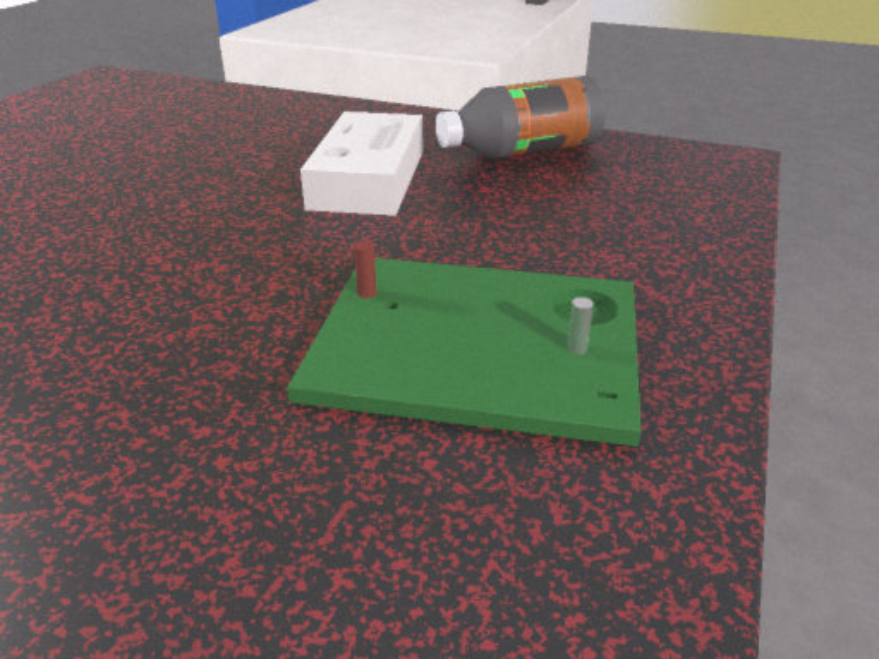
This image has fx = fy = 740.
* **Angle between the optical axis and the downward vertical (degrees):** 56
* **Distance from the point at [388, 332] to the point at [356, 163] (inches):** 7.9
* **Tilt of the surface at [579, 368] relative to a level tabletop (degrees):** 0
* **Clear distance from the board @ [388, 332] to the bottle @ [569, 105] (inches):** 7.3
